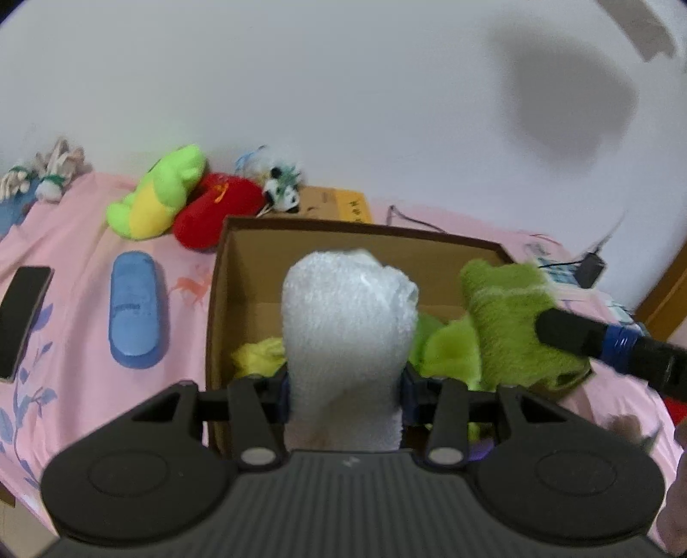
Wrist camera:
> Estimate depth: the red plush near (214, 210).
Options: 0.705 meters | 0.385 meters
0.385 meters
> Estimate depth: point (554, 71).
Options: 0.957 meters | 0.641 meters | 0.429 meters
0.429 meters
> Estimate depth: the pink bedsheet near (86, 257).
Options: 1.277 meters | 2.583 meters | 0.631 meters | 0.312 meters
0.312 meters
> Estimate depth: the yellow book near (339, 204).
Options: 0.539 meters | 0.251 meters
0.539 meters
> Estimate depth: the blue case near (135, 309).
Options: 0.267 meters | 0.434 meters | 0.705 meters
0.267 meters
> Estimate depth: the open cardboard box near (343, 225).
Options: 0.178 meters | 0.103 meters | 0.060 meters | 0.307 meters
0.307 meters
